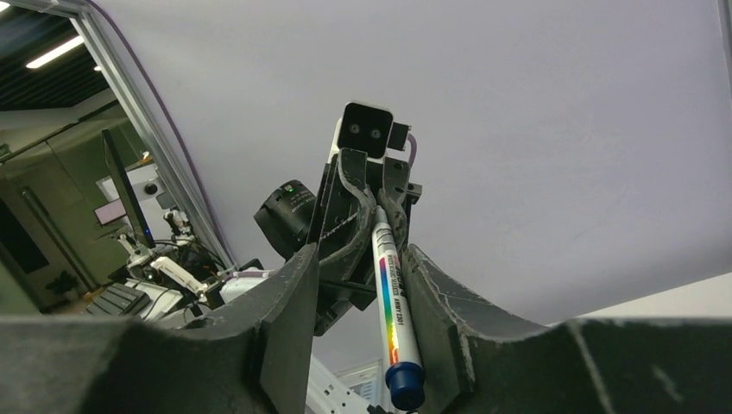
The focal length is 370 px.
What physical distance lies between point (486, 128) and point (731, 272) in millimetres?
576

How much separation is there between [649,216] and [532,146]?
0.918 ft

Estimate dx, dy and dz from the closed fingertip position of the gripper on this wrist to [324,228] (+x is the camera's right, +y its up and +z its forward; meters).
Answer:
(-0.025, 0.003, 0.106)

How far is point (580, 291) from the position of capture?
786 millimetres

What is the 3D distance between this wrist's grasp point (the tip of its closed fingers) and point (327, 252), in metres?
0.099

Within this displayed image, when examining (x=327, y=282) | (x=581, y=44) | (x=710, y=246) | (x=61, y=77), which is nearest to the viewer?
(x=327, y=282)

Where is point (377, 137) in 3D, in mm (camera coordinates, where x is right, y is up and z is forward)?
(11, 60, 316)

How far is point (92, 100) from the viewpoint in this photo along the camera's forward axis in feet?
13.003

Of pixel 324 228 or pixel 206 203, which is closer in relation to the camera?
pixel 324 228

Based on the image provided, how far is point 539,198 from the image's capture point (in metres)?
0.728

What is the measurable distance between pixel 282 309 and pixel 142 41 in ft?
2.603

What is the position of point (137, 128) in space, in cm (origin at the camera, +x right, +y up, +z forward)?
(-44.1, 15.5, 72.2)

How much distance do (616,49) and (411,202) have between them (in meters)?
0.577

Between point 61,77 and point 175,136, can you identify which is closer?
point 175,136

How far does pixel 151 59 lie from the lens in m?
0.696

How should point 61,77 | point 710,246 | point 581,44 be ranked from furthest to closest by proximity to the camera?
1. point 61,77
2. point 710,246
3. point 581,44

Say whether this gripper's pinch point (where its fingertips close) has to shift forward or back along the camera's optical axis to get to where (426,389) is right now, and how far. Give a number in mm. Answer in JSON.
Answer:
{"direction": "back", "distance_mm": 57}

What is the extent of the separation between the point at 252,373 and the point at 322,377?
545mm

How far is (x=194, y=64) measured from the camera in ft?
2.273

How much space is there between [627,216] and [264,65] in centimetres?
75.6

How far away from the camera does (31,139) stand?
4021 millimetres

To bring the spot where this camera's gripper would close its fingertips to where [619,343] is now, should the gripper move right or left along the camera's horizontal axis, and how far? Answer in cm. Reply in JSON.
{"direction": "right", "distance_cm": 2.4}

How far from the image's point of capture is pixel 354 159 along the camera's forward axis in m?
0.279

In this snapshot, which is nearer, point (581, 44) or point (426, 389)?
point (426, 389)

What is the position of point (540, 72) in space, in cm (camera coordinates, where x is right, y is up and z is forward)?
(31.1, 24.0, 65.3)

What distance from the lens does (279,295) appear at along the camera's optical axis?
91 mm

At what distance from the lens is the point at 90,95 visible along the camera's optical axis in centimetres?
398.4
